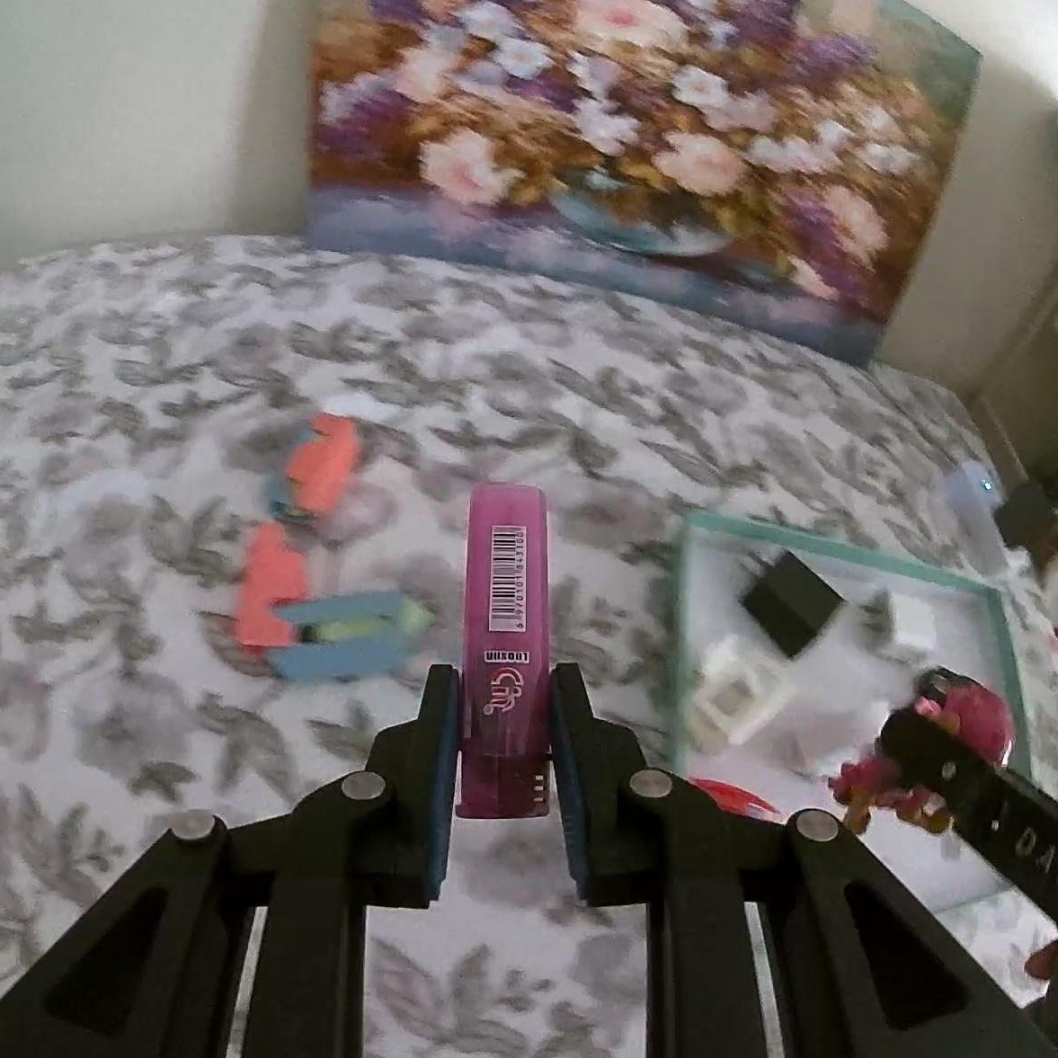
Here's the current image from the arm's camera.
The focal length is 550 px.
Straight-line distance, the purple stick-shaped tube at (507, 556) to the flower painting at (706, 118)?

44.5 centimetres.

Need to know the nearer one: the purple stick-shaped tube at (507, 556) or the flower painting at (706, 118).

The purple stick-shaped tube.

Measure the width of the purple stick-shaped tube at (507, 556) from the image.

1.9 centimetres.

